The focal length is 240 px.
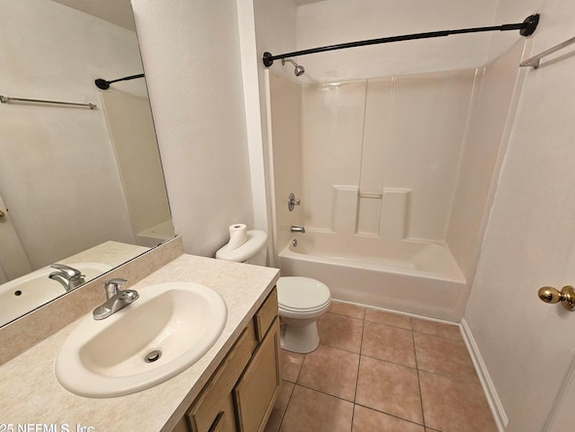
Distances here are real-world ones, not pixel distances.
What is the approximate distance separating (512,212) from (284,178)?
1447mm

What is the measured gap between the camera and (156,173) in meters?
1.04

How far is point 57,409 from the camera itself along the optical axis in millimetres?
491

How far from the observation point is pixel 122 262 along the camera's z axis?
90 cm

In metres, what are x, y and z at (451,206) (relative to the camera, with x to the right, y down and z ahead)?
(1.48, -0.08, 2.20)

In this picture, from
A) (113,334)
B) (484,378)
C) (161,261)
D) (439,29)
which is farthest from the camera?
(439,29)

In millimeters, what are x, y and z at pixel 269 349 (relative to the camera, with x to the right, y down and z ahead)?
(-78, 557, 1004)

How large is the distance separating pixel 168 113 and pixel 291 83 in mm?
1296

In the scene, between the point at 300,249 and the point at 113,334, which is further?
the point at 300,249

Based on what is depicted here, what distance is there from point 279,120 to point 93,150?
132 centimetres

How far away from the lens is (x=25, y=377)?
57 centimetres

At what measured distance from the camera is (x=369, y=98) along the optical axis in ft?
7.03

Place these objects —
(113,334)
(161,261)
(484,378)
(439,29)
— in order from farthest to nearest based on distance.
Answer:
1. (439,29)
2. (484,378)
3. (161,261)
4. (113,334)

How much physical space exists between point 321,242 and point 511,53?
193 centimetres

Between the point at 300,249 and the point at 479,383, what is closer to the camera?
the point at 479,383

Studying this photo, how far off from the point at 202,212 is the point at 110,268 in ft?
1.74

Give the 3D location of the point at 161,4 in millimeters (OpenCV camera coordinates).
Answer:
(-521, -870, 994)

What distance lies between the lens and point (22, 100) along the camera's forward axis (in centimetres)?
63

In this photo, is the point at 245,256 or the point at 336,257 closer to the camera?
the point at 245,256

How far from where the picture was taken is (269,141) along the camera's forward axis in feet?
5.67

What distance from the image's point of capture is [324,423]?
3.95ft

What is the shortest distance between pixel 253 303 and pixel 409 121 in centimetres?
208

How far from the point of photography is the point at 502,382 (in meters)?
1.19
